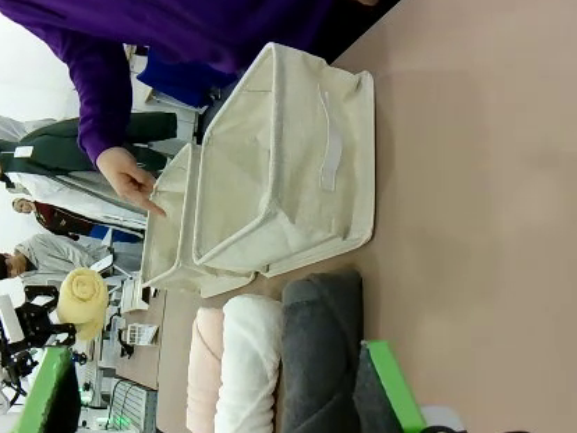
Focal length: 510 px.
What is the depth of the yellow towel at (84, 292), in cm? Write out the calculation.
Actual span ≈ 11.3 cm
Endpoints: (76, 333), (89, 270)
Apparent span = sqrt((89 - 76)^2 + (333 - 270)^2) = 64 px
Distance = focal length * actual span / apparent span = 510 * 11.3 / 64 = 90.0 cm
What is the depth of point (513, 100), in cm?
37.3
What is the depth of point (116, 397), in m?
2.864
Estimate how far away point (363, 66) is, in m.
0.615
